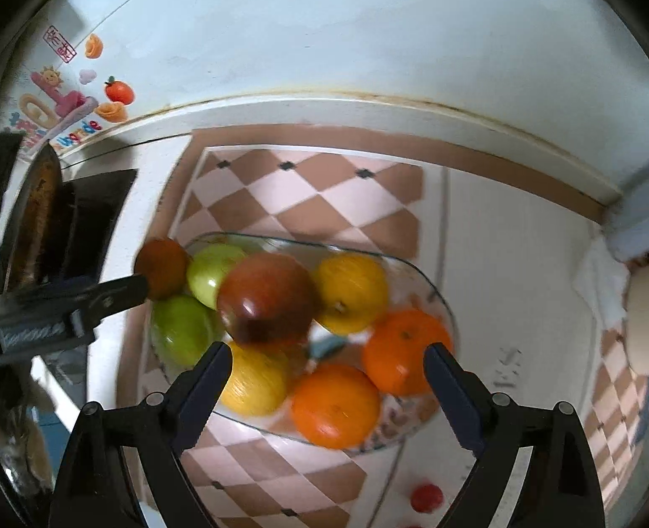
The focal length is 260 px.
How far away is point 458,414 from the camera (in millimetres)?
72

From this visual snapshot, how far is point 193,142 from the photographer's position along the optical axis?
29.9 cm

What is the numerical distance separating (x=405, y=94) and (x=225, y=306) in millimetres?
250

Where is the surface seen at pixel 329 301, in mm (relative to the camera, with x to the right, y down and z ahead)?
(3, 23, 159)

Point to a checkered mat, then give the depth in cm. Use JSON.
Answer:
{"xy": [311, 189], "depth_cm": 25.1}

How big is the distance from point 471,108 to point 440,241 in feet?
0.482

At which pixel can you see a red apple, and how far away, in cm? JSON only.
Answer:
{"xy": [265, 298], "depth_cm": 13.6}

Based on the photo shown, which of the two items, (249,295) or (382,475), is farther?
(382,475)

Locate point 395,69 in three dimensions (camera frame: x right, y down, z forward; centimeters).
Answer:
(6.5, -18.1, 18.5)

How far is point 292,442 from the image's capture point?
19.2 centimetres

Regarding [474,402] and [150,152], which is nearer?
[474,402]

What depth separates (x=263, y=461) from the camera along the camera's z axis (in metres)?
0.189

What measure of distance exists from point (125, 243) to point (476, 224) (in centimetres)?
42.2

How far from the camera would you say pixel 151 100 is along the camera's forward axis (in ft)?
0.811

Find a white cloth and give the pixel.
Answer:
(602, 286)

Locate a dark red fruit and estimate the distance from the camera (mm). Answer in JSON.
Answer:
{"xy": [163, 267], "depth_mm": 178}

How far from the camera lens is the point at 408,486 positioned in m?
0.166

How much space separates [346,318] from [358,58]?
224 millimetres

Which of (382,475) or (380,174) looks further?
(380,174)

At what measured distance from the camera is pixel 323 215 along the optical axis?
0.795 feet

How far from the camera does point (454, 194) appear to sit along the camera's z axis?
231 mm
